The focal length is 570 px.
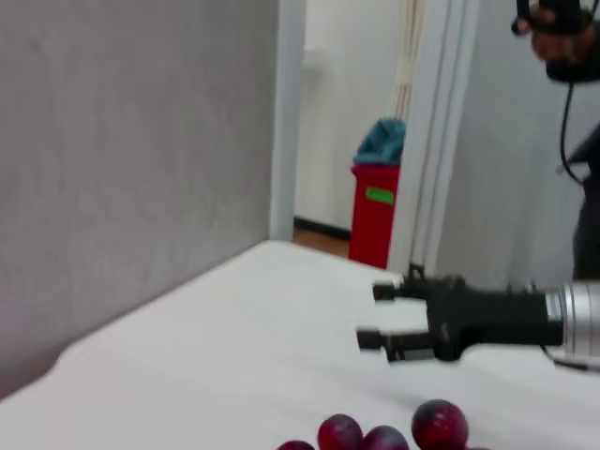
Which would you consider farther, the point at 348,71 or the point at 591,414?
the point at 348,71

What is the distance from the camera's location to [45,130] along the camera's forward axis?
560 mm

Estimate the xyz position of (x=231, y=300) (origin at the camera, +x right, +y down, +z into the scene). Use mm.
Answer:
(-83, 97, 760)

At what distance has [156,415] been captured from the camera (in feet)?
1.760

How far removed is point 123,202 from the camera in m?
0.670

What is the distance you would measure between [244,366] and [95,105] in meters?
0.320

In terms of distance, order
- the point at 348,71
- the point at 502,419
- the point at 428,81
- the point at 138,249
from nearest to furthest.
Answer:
the point at 502,419 < the point at 138,249 < the point at 428,81 < the point at 348,71

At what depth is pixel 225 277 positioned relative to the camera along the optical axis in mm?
823

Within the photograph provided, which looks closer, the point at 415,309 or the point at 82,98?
the point at 82,98

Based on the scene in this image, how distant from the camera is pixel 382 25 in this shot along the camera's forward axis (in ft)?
8.330

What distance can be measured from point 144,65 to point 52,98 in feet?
0.439

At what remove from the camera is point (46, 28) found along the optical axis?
21.22 inches

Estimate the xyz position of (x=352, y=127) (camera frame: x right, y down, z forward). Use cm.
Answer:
(28.0, -48.0, 275.0)

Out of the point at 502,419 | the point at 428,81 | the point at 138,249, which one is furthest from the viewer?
the point at 428,81

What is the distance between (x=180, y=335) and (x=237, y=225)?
0.267 metres

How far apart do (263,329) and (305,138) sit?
7.357 feet

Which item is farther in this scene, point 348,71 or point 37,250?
point 348,71

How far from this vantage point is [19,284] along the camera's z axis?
56.4 cm

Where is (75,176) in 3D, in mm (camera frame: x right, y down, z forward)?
(-229, -53, 603)

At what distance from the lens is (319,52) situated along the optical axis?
2684 mm

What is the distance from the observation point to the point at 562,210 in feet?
4.644

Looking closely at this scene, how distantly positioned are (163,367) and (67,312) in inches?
4.87

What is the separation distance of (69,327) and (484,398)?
44.8 centimetres
